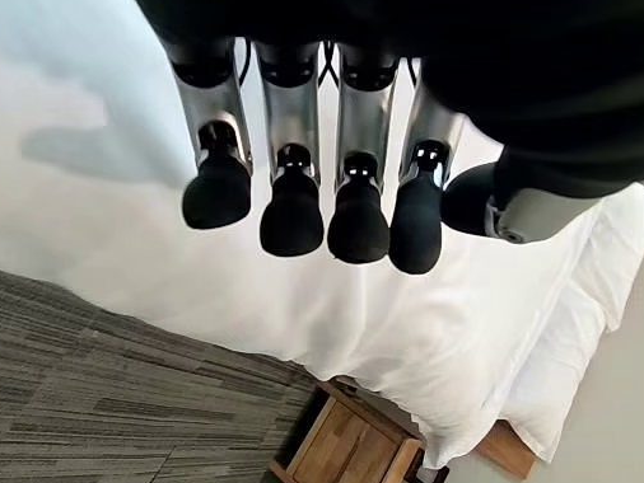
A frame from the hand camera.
(1) What distance is the spot at pixel (278, 174) from the camera at?
A. 0.06 m
B. 0.13 m
Solution: B
(2) Checking: how far is the spot at pixel (616, 346) from the spot at pixel (353, 439)?
A. 3.58 m
B. 1.02 m
C. 1.91 m
Solution: B
(3) The spot at pixel (234, 131) and the spot at pixel (598, 388): which one is nearer to the camera?
A. the spot at pixel (598, 388)
B. the spot at pixel (234, 131)
Solution: B
(4) What's farther from the viewpoint: the spot at pixel (353, 439) or the spot at pixel (199, 408)?
A. the spot at pixel (353, 439)
B. the spot at pixel (199, 408)
Solution: A
(5) Looking at this photo, what's the depth of the spot at pixel (531, 481)?
A. 1.34 m
B. 0.73 m
Solution: A
(6) Along the viewing direction, how far away is the spot at pixel (616, 346)?
A. 1.36 m
B. 2.13 m
Solution: A
